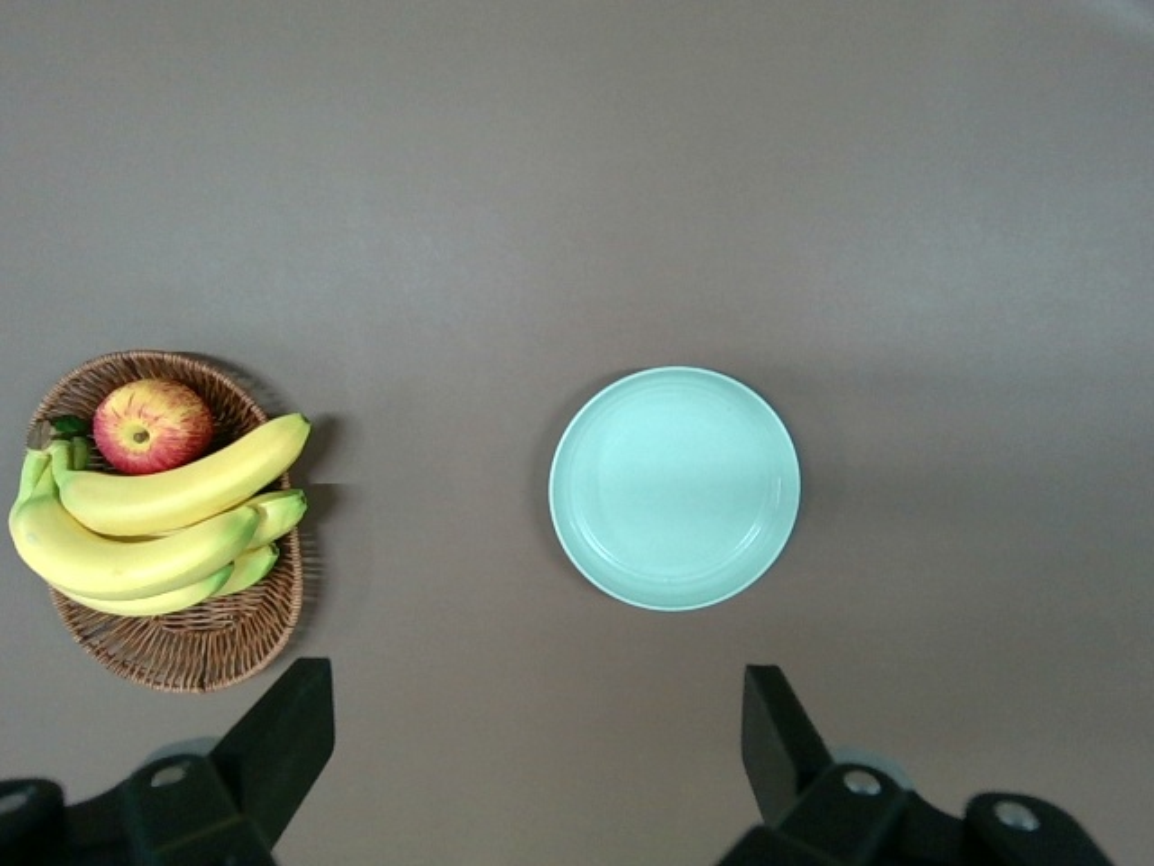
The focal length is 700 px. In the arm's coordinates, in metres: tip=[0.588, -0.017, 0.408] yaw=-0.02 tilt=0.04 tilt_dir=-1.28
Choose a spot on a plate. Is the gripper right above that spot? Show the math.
Plate: at (673, 488)
Where the gripper would land: (563, 457)
Error right in the image ≈ 0.089 m
Error up in the image ≈ -0.029 m
Image right, in the arm's axes = (cos(yaw), sin(yaw)) = (cos(-0.02), sin(-0.02)) = (1.000, -0.020)
Image up, in the arm's axes = (-sin(yaw), cos(yaw)) = (0.020, 1.000)
Move = error right · image right + error up · image up = 0.089 · (1.000, -0.020) + (-0.029) · (0.020, 1.000) = (0.088, -0.031) m
Goal = tip + move = (0.588, -0.017) + (0.088, -0.031) = (0.676, -0.048) m
Length of the move = √(0.088² + (-0.031)²) = 0.093 m
Lined up (within 0.02 m)? 0.093 ≥ 0.02, so no
